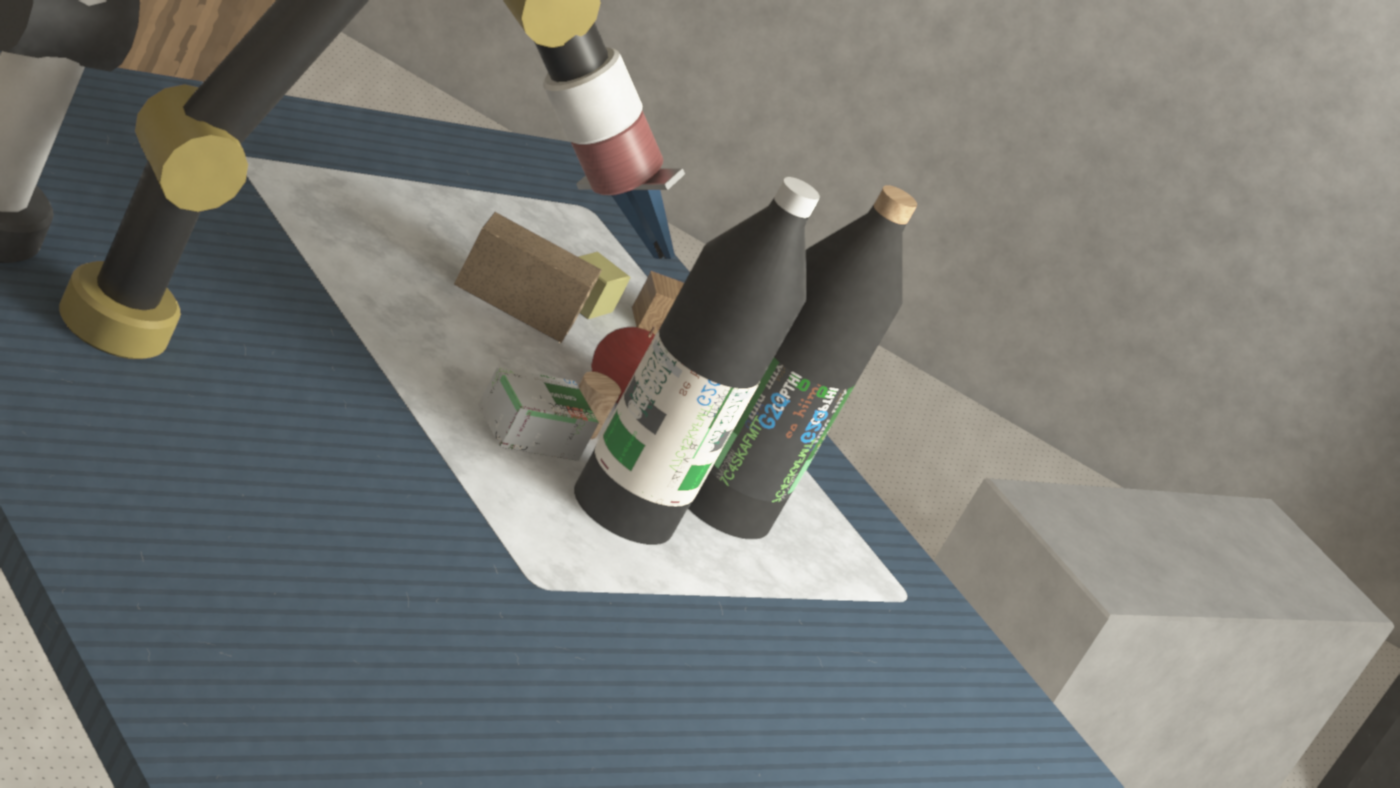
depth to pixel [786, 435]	2.25 metres.
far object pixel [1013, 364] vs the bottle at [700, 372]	Pixel [1013, 364].
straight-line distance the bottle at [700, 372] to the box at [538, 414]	0.16 metres.
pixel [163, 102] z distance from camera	2.04 metres.
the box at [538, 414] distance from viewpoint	2.23 metres.
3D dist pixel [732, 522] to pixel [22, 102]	0.65 metres.
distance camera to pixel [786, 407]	2.24 metres.
